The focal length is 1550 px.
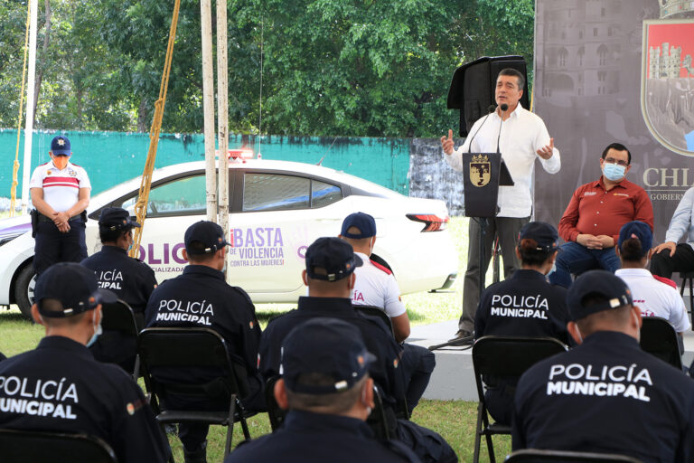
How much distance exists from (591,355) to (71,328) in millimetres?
1518

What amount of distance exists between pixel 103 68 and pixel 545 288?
50.5 m

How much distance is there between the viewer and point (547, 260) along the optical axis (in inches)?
292

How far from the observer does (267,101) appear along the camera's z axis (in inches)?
1898

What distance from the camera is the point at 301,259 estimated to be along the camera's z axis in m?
14.9

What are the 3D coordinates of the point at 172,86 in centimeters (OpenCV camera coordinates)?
(-546, -453, 4841)

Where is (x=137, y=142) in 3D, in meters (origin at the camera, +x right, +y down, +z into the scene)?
(-5.85, -2.49, 43.31)

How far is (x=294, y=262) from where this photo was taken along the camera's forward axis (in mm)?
14865

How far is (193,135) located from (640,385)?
3901 centimetres

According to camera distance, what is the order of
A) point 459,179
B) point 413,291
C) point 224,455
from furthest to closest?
point 459,179 → point 413,291 → point 224,455

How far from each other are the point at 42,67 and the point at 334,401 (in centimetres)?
5302

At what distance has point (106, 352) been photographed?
27.5 feet

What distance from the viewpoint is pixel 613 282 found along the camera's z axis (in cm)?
454

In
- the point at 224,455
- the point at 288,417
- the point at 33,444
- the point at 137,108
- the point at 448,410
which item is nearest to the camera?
the point at 288,417

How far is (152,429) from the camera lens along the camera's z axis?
4703 millimetres

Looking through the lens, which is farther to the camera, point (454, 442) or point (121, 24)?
point (121, 24)

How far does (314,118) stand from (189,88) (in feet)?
14.4

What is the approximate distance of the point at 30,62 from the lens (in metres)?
26.1

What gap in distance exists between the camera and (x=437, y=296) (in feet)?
63.2

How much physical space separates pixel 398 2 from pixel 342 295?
128 feet

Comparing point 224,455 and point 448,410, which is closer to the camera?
point 224,455

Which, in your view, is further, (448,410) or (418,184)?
(418,184)

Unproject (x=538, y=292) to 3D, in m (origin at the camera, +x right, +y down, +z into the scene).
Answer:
(0.89, 0.28, 7.20)
